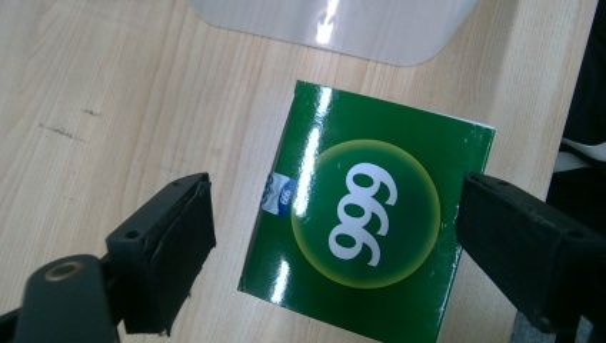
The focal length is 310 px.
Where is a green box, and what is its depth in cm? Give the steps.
Pixel: (352, 259)
Opposite edges: (333, 324), (395, 105)
Size in pixels = sqrt((395 - 333)**2 + (324 - 105)**2) = 228 px
Actual size ~ 8.6 cm
Depth = focal length * actual size / size in pixels = 310 * 8.6 / 228 = 11.7 cm
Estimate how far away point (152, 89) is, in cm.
21.9
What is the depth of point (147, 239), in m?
0.065
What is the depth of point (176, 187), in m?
0.086
